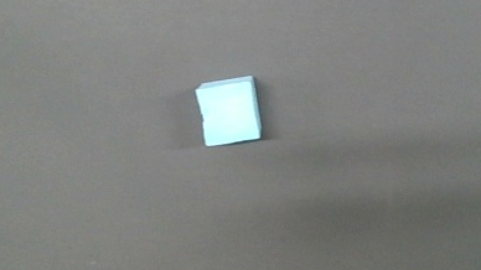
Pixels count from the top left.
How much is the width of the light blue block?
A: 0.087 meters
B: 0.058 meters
B
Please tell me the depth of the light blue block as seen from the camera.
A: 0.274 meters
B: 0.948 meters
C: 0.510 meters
C
